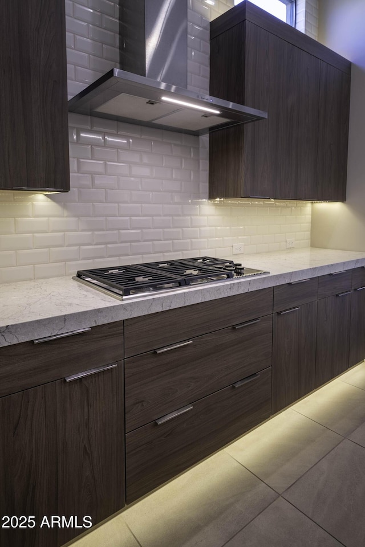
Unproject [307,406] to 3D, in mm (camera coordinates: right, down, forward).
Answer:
(869, 929, 2523)

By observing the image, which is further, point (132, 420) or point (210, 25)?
point (210, 25)

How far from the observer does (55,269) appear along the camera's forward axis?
1.93 metres

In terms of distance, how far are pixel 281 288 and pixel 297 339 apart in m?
0.41

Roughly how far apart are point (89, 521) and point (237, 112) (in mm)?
2069

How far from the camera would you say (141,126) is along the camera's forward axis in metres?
2.20

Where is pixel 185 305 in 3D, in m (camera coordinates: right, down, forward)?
(0.01, 0.14, 1.62)

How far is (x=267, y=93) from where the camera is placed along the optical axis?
7.92 ft

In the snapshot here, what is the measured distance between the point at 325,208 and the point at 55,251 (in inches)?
100

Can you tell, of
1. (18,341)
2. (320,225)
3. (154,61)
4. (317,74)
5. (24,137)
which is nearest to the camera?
(18,341)

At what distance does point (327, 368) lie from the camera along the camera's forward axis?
2.62 m

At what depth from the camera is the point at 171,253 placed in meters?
2.43

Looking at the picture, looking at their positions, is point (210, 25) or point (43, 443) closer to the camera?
point (43, 443)

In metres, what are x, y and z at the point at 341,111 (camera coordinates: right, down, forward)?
(1.35, -1.38, 3.07)

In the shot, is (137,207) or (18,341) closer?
(18,341)

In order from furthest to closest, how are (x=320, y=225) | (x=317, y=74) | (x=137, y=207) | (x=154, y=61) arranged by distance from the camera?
(x=320, y=225) → (x=317, y=74) → (x=137, y=207) → (x=154, y=61)

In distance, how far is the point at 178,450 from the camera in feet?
5.60

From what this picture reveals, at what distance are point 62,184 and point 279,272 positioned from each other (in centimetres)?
129

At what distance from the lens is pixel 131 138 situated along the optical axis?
7.08 ft

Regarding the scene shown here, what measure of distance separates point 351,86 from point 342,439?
282cm

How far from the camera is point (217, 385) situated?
1.84 m

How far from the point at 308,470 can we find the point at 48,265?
1759 mm

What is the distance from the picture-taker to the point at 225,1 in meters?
2.60
